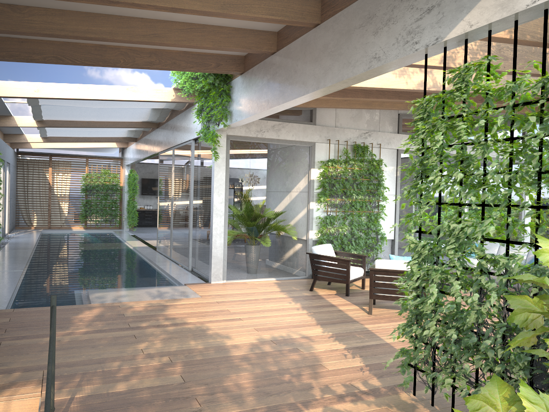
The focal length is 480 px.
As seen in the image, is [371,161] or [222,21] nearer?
[222,21]

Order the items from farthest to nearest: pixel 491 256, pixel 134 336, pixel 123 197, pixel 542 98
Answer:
pixel 123 197 → pixel 134 336 → pixel 491 256 → pixel 542 98

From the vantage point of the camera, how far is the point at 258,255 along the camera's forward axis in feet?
29.0

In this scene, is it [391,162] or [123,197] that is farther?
[123,197]

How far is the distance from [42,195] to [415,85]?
17.3m

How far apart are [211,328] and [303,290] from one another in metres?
2.73

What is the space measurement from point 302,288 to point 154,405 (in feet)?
16.2

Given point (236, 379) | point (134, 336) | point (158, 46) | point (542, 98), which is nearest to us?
point (542, 98)

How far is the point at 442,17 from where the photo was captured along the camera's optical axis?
11.2 feet

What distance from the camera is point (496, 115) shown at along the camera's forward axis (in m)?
11.3

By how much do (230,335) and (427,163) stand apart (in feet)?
9.84

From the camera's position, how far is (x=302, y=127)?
9.09 m

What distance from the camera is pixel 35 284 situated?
27.3 ft

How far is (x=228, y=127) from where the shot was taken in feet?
26.3

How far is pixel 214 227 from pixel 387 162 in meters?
3.99

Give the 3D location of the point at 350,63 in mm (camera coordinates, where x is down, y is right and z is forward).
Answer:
(-1343, 718, 4471)

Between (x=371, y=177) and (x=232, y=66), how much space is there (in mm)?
3860

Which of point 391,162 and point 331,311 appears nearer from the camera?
point 331,311

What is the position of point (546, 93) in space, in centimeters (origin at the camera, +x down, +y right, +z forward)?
(-65, 157, 275)

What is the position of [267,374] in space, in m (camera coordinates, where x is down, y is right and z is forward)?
(1.48, -0.06, 4.19)

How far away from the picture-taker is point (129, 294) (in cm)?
733

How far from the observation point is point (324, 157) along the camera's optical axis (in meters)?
9.34

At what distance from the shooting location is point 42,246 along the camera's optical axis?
1400 centimetres
